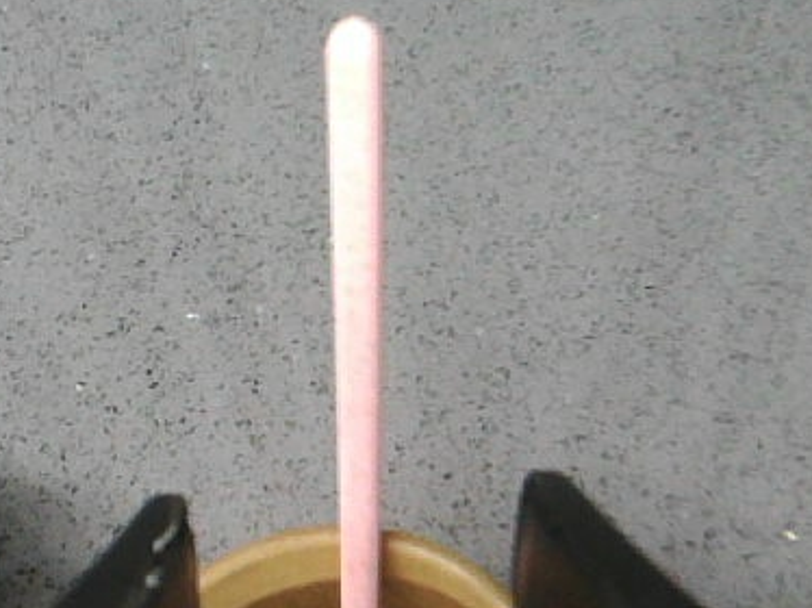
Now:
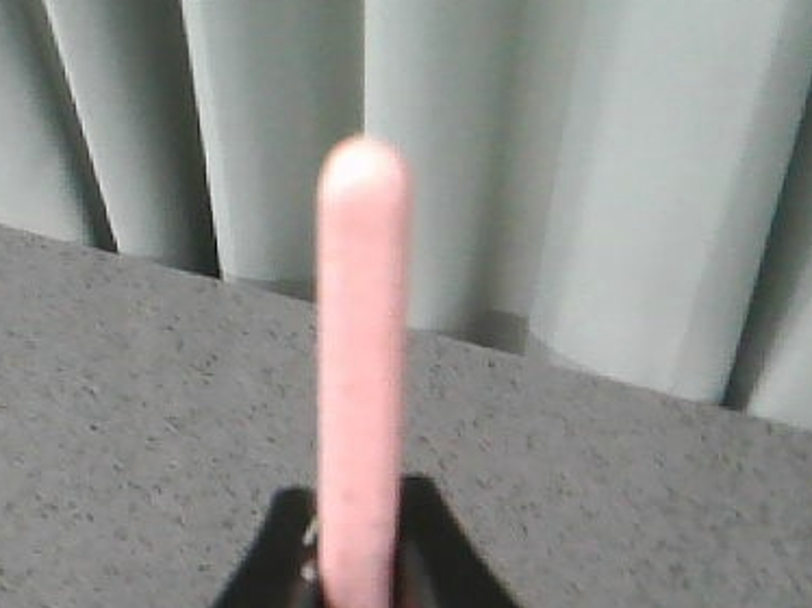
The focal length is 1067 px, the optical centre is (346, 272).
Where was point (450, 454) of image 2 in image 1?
[421, 42]
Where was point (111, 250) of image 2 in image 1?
out of view
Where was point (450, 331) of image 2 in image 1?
out of view
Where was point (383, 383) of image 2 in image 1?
moved
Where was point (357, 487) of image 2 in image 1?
moved
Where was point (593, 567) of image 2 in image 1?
[588, 143]
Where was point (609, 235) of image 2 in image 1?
out of view
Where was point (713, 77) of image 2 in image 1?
out of view
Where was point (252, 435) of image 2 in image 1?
[190, 41]
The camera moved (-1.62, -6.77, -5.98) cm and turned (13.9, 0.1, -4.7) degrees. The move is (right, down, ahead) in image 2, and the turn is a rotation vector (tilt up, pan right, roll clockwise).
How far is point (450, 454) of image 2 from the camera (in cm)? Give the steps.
Same point in image 1: (421, 42)
Lens distortion: small
Corrected for the turn = (421, 42) rotated by (-13.9, -0.1, 4.7) degrees = (425, 311)
Parallax in y = 311 - 454 = -143 px
Pixels from centre = 311 - 272 = 39 px
Depth = (focal length * move down - pixels from centre * move ahead) / parallax = (1067 * (-6.77) - 39 * (-5.98)) / (-143) = (-7223.59 - (-233.22)) / (-143) = -6990.37 / (-143) = 48.9 cm
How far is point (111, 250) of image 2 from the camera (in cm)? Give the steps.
Same point in image 1: out of view, so can't triangulate
Depth by eye ~ 61.7 cm
